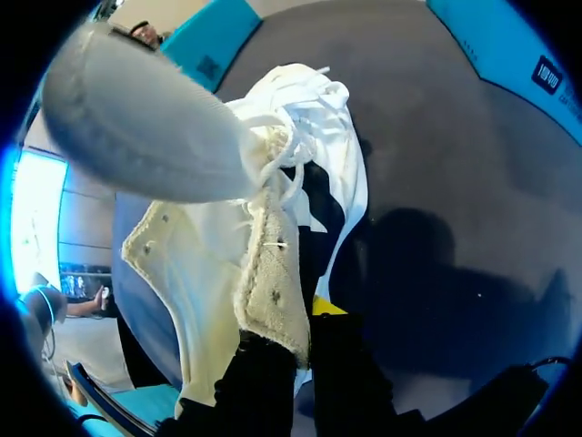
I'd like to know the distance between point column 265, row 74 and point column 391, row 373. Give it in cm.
I get 39.0 cm.
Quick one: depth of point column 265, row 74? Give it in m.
Somewhere near 0.214 m.
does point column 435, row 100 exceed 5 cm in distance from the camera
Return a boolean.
true
